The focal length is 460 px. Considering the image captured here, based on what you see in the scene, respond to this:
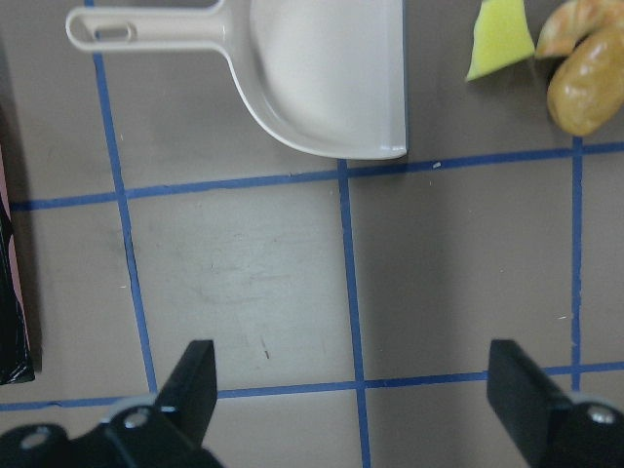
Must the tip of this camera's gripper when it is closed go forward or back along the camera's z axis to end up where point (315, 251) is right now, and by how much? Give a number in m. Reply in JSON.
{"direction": "forward", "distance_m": 0.332}

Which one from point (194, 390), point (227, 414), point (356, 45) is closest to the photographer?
point (194, 390)

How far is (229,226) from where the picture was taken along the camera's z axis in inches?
19.29

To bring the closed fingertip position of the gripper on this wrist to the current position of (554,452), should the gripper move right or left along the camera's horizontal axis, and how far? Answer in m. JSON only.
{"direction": "right", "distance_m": 0.030}

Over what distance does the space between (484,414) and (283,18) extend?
479 millimetres

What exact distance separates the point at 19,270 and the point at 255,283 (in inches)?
10.47

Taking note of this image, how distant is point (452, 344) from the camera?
0.505 m

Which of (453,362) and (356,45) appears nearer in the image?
(356,45)

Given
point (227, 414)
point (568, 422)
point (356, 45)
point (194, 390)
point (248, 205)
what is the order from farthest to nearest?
point (227, 414) → point (248, 205) → point (356, 45) → point (194, 390) → point (568, 422)

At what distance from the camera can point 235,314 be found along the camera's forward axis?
1.669ft

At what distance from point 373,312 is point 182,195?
0.242 m

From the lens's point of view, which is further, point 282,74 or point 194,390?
point 282,74

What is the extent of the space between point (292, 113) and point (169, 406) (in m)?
0.391

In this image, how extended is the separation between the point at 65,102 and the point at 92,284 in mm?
196

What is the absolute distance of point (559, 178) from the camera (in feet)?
1.529

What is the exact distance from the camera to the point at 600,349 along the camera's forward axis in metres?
0.499

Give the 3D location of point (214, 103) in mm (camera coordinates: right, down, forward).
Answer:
(-107, -132, 466)

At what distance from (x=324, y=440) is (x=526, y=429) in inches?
18.16

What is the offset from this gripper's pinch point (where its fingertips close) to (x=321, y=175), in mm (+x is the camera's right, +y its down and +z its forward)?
(-10, -98, 317)

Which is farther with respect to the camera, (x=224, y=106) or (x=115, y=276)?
(x=115, y=276)

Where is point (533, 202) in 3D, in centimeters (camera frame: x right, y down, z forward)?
(22.1, -3.1, 47.1)

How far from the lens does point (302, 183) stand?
1.569 ft

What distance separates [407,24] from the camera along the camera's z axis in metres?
0.444

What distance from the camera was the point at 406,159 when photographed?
1.537 feet

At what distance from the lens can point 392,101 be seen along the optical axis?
45.5cm

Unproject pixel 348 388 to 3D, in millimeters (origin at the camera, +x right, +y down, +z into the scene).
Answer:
(33, 178, 521)

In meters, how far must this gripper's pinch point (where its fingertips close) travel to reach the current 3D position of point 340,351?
0.365
